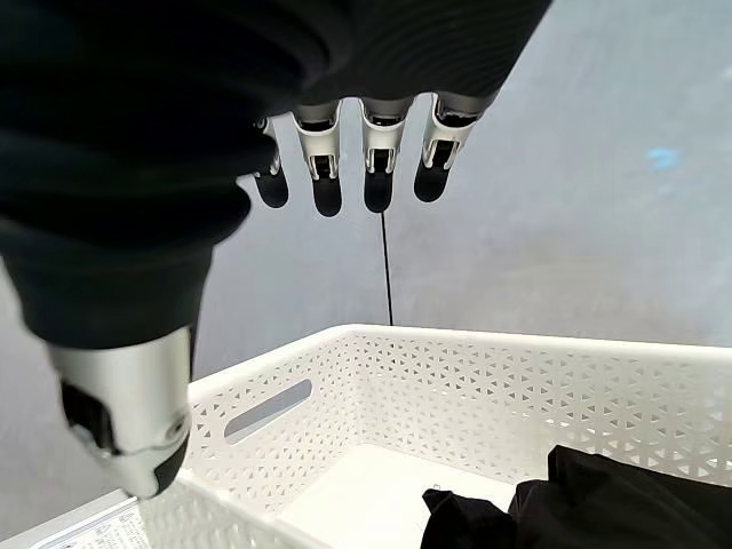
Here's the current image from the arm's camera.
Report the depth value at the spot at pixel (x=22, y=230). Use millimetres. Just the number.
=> 49
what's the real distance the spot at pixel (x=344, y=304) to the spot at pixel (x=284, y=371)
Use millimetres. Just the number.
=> 296
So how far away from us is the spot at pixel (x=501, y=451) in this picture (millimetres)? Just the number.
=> 336
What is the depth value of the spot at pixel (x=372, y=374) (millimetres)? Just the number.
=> 402
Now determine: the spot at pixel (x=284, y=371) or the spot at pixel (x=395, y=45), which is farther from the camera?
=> spot at pixel (x=284, y=371)
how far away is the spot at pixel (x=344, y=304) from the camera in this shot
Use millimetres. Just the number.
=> 622
